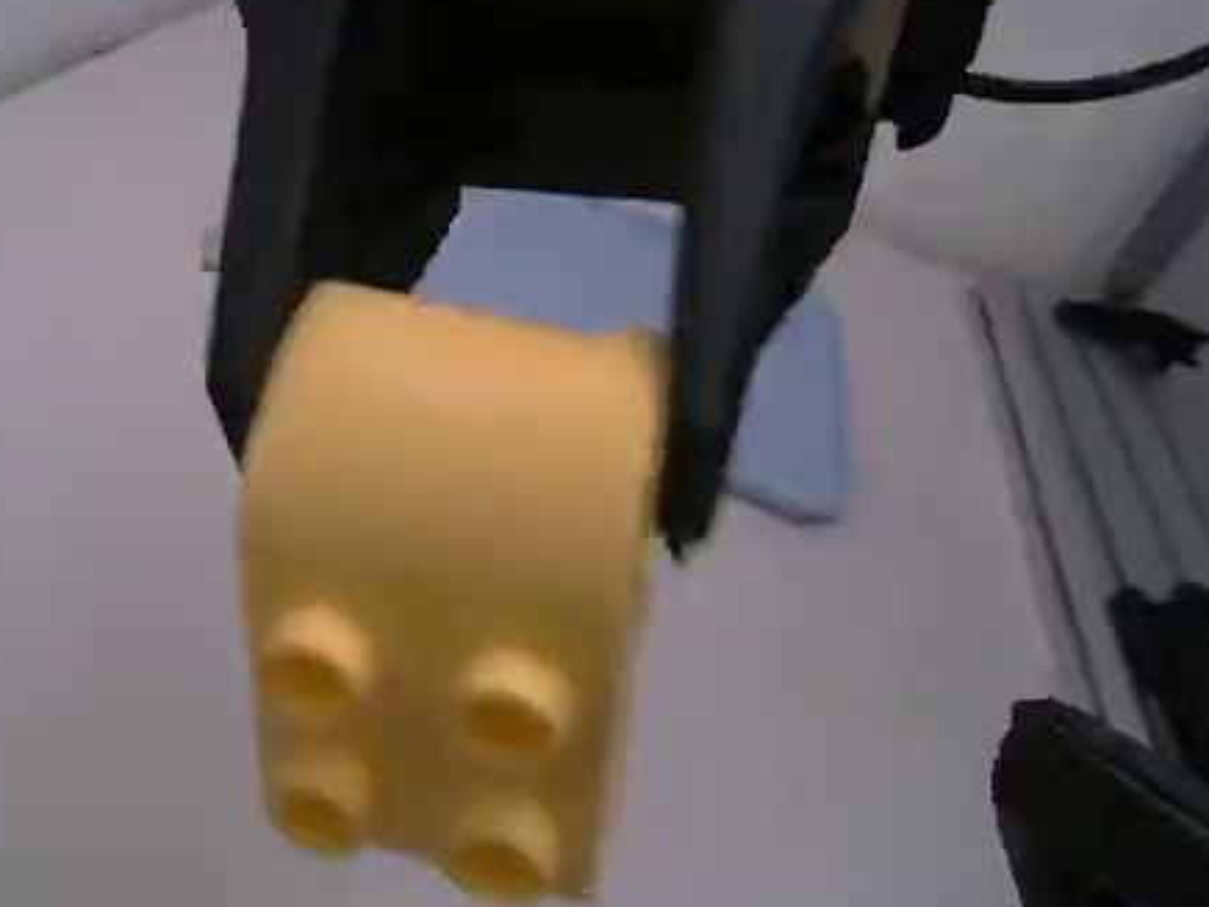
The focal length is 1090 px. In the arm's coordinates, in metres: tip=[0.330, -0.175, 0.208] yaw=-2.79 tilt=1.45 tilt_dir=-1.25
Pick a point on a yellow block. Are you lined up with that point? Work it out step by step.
Yellow block: at (445, 531)
Going straight down, the gripper lands at: (478, 764)
Offset right in the picture ≈ -0.010 m
Offset up in the picture ≈ -0.002 m
Picture right, in the arm's axes = (cos(yaw), sin(yaw)) = (cos(-2.79), sin(-2.79)) = (-0.939, -0.344)
Picture up, in the arm's axes = (-sin(yaw), cos(yaw)) = (0.344, -0.939)
Move = offset right * picture right + offset up * picture up = -0.010 * (-0.939, -0.344) + (-0.002) * (0.344, -0.939) = (0.009, 0.005) m
New position = tip + move = (0.330, -0.175) + (0.009, 0.005) = (0.339, -0.170) m
Distance to move = sqrt(0.009^2 + 0.005^2) = 0.010 m
Lined up (within 0.02 m)? 0.010 < 0.02, so yes
